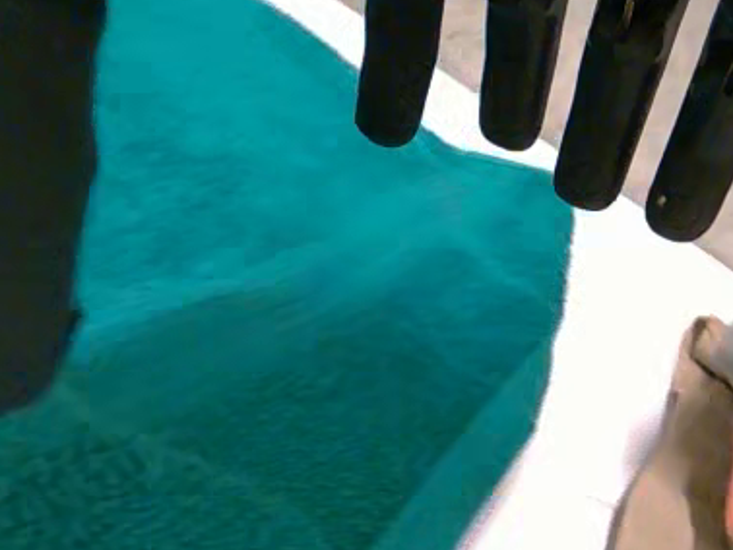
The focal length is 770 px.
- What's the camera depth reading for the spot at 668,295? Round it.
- Roughly 17 in from the viewpoint.
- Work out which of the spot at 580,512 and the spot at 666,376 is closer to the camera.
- The spot at 580,512 is closest.
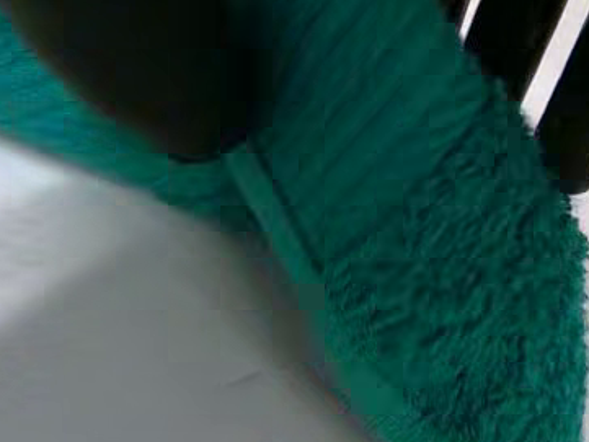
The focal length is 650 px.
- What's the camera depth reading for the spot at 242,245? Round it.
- Roughly 5 in from the viewpoint.
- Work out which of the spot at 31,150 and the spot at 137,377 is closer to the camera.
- The spot at 137,377 is closest.
